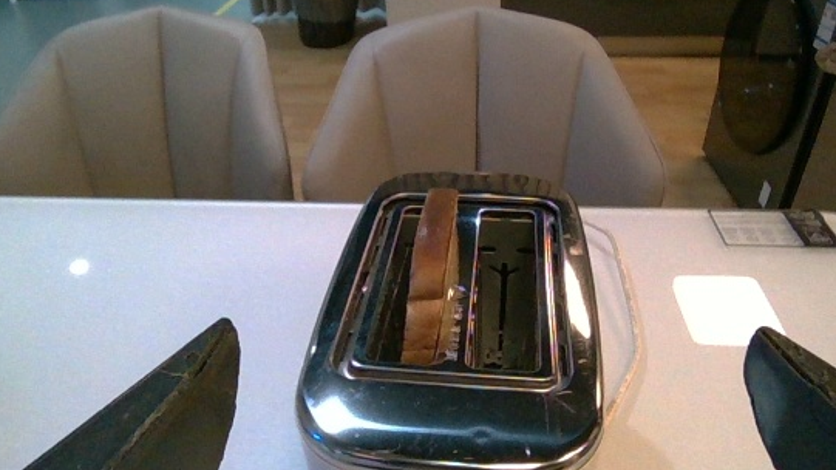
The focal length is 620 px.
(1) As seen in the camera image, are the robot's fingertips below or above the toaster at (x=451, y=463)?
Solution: above
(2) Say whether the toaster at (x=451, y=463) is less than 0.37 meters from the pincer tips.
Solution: yes
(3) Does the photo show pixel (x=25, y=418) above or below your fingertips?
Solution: below
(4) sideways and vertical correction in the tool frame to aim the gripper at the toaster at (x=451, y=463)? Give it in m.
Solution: 0.003 to the left, 0.160 down
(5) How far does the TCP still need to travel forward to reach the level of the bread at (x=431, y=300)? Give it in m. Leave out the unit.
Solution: 0.177
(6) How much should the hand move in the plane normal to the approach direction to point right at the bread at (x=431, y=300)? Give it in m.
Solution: 0.013 to the left, 0.133 down
